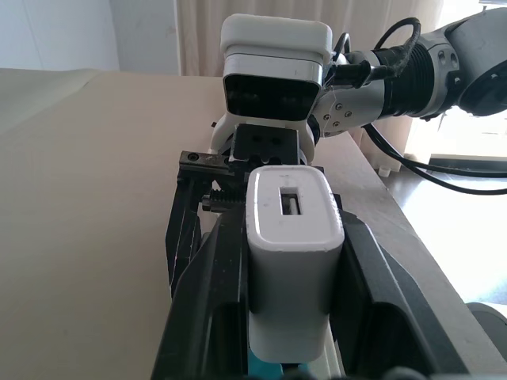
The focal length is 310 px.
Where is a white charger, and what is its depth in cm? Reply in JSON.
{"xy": [291, 252], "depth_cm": 6.7}
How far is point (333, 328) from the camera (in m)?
0.077
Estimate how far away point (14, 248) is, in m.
0.204
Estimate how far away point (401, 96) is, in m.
0.250
